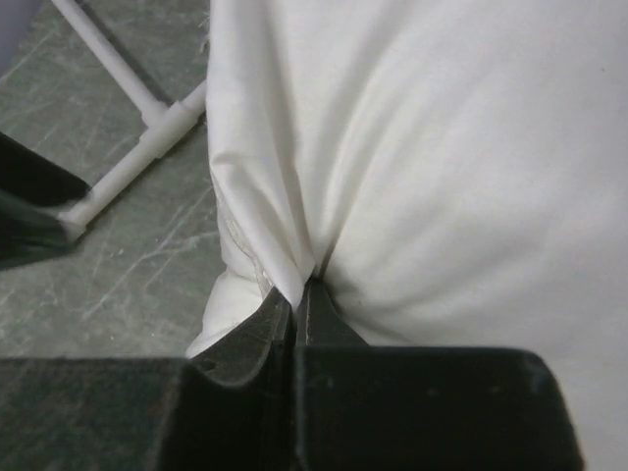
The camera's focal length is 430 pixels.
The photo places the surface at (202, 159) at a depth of fifty-two centimetres.
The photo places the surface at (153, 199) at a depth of fifty-two centimetres.
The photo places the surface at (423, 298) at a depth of thirteen centimetres.
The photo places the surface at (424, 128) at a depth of thirteen centimetres.
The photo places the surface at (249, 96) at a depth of thirteen centimetres.
